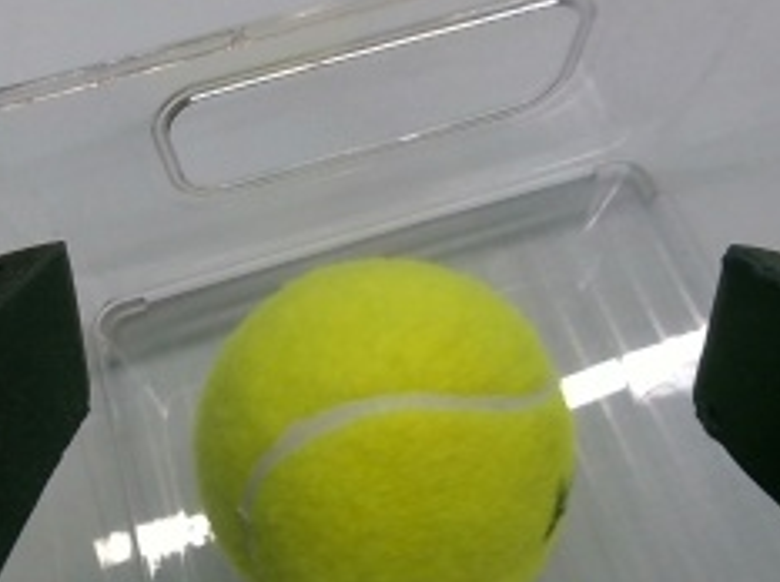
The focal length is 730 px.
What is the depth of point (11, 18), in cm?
22.5
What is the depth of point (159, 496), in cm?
16.0
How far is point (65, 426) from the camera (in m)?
0.091
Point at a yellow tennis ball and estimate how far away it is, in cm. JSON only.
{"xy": [383, 446], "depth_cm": 10.2}
